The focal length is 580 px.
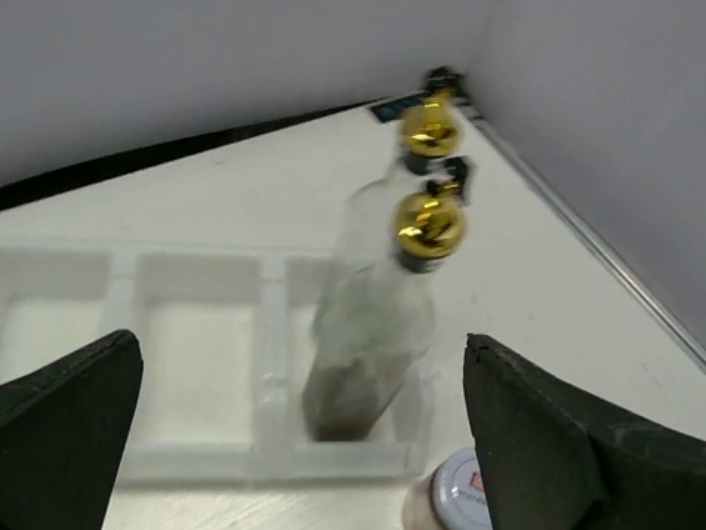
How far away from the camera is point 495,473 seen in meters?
0.122

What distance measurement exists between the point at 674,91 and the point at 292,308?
44.2cm

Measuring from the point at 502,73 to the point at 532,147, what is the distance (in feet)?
0.341

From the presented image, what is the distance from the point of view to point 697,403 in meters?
0.579

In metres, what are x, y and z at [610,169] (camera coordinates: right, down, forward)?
(0.301, -0.111, 0.698)

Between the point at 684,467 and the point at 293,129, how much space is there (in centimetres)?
66.2

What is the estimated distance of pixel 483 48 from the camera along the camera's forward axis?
2.577 ft

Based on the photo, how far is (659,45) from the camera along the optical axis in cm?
59.9

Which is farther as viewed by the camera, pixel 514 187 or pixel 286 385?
pixel 514 187

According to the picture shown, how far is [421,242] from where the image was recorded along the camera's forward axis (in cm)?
28.0

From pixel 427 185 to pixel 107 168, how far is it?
0.473 metres

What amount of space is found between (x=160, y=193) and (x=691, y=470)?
598 millimetres

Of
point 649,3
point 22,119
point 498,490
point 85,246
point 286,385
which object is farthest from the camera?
point 649,3

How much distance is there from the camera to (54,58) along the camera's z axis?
0.506 m

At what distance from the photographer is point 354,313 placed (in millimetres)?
341

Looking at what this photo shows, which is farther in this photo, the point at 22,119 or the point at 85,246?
the point at 22,119

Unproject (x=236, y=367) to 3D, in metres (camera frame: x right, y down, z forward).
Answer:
(-0.103, 0.091, 0.505)

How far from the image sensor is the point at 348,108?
2.494 feet

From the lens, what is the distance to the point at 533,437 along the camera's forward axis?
3.96 inches

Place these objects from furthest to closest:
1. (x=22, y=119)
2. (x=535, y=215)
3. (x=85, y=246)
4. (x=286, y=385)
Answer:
(x=535, y=215), (x=22, y=119), (x=85, y=246), (x=286, y=385)

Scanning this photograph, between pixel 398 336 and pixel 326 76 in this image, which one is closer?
pixel 398 336

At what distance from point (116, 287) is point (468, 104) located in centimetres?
56.1

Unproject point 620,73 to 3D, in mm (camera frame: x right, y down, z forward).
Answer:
(287, -206, 642)
